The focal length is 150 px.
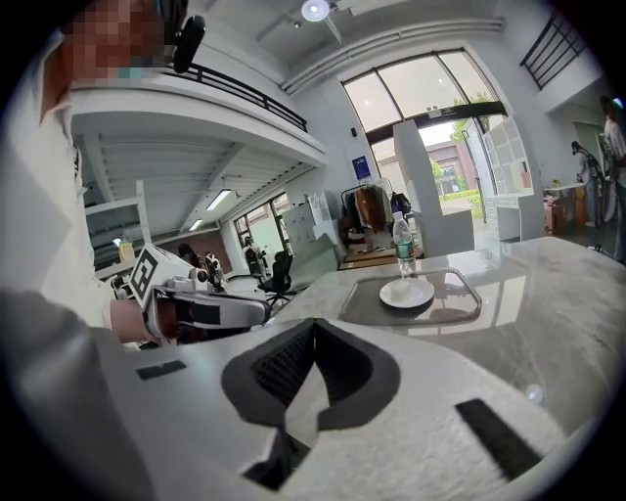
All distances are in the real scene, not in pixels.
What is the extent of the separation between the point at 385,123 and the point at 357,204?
211.1 cm

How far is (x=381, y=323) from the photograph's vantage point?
1.018ft

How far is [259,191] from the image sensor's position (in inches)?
170.04

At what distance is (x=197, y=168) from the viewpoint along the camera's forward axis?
6.792ft

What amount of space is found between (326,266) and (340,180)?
1.961 m

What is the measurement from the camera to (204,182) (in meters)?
2.599

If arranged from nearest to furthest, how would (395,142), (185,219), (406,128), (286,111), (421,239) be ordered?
(406,128) < (395,142) < (421,239) < (286,111) < (185,219)

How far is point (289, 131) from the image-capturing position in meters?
2.147

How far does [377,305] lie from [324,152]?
145.37 inches

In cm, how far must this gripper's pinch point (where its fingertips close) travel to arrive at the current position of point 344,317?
32.1

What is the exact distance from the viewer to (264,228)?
16.440ft

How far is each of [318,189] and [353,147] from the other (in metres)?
1.273

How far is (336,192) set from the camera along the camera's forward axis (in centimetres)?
327.4

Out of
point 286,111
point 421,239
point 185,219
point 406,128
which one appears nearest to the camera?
point 406,128

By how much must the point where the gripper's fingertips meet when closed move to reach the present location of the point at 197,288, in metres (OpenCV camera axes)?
(-0.157, 0.007, 0.062)

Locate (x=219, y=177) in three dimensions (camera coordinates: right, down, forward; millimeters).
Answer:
(-1820, -1283, 2378)

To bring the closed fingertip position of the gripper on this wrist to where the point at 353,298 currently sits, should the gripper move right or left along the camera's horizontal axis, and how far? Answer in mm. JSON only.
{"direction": "right", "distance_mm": 133}

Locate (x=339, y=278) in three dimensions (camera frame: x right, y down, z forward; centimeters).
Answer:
(11.5, 15.5, 66.5)

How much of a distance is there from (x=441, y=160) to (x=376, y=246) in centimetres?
266.5

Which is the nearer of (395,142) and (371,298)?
(371,298)

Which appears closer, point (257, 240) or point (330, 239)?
point (330, 239)

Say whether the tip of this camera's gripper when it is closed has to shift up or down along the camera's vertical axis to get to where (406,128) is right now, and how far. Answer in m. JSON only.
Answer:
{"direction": "up", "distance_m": 1.395}

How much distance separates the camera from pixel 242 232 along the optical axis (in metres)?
5.157

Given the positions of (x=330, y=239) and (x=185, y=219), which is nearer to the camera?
(x=330, y=239)

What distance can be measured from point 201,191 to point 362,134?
374.9 centimetres

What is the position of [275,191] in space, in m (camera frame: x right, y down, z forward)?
(-1.203, -1.623, 4.230)

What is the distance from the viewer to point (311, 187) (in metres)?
3.563
